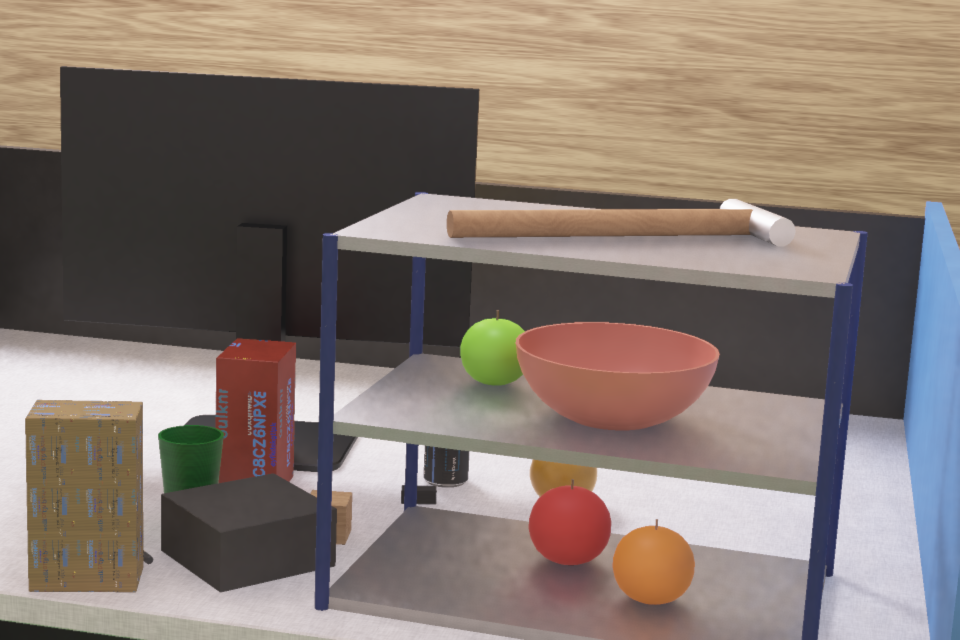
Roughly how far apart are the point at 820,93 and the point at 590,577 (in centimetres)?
235.8

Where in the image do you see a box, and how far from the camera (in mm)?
[84, 495], 1534 mm

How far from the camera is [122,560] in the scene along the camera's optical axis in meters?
1.552

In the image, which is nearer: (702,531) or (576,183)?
(702,531)

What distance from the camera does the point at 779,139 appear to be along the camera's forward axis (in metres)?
3.785

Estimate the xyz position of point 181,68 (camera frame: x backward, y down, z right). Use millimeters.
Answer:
(-4126, -638, -757)

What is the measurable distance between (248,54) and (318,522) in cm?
272.5

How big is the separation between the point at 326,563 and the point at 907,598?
0.585m

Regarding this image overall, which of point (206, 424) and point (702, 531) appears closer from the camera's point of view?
point (702, 531)

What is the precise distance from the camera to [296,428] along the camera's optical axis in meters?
2.061

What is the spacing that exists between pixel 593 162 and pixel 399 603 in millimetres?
2485

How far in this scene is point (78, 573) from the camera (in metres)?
1.551

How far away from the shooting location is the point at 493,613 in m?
1.521

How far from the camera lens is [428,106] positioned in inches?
74.72

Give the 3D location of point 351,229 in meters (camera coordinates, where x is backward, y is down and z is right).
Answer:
(-1.493, -0.083, -0.118)

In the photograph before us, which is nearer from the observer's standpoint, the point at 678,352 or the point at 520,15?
the point at 678,352

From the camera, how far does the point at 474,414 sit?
60.71 inches

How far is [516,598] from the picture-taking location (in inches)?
61.33
